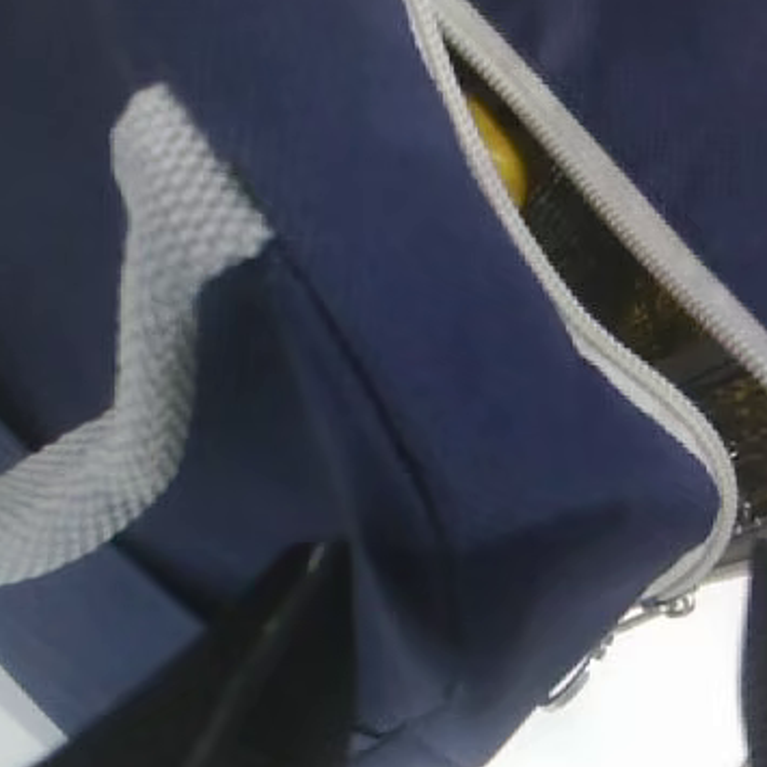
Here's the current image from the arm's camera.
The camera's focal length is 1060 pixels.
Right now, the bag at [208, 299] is 5.1 centimetres from the gripper tips.
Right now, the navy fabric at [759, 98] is 9.1 centimetres from the gripper tips.
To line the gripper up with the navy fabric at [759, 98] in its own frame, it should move 3.3 centimetres right and 4.7 centimetres up.
